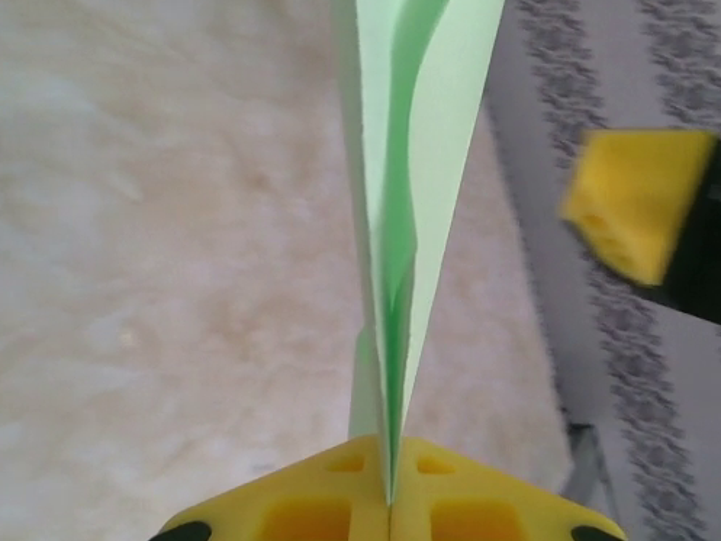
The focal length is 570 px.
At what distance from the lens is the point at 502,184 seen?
63.1cm

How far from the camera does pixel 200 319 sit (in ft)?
0.90

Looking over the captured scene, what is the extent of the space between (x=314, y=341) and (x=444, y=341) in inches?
6.20

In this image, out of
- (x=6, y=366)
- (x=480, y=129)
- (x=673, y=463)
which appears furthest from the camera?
(x=673, y=463)

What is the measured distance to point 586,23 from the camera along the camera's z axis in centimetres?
64.9

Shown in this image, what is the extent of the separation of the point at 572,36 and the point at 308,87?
436mm

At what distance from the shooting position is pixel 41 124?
0.748 feet

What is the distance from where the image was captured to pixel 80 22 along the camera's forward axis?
0.25 meters

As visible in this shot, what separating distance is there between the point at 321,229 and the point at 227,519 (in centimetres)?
29.8

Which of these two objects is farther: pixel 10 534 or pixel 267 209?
pixel 267 209

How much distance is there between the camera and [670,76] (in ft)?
2.00

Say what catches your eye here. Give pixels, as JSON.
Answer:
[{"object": "paper", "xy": [419, 121]}]

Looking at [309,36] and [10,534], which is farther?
[309,36]

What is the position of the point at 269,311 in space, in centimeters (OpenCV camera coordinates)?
(-4.8, 2.2, 30.9)

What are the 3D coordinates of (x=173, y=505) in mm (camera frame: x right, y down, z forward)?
(-78, 99, 245)

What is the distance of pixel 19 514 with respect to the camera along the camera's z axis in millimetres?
200

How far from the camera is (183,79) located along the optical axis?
11.38 inches

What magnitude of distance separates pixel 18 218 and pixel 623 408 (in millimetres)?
689
